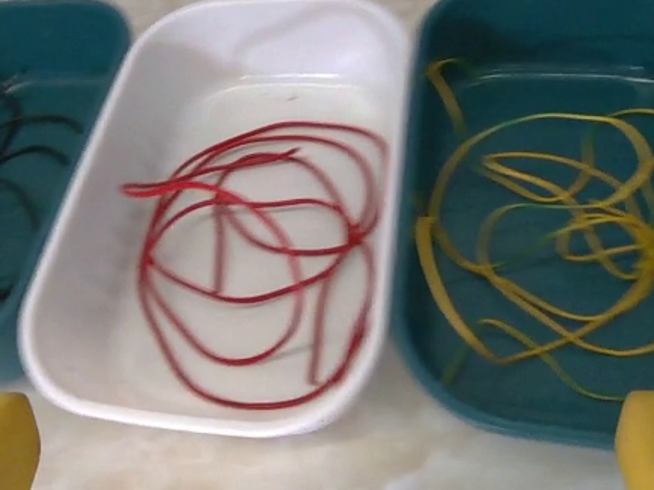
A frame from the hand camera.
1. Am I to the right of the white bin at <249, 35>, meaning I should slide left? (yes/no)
Yes
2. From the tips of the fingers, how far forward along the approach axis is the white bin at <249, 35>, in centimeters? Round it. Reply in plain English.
To be level with the white bin at <249, 35>, the gripper must still advance 31 centimeters.
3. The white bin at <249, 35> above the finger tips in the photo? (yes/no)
Yes.
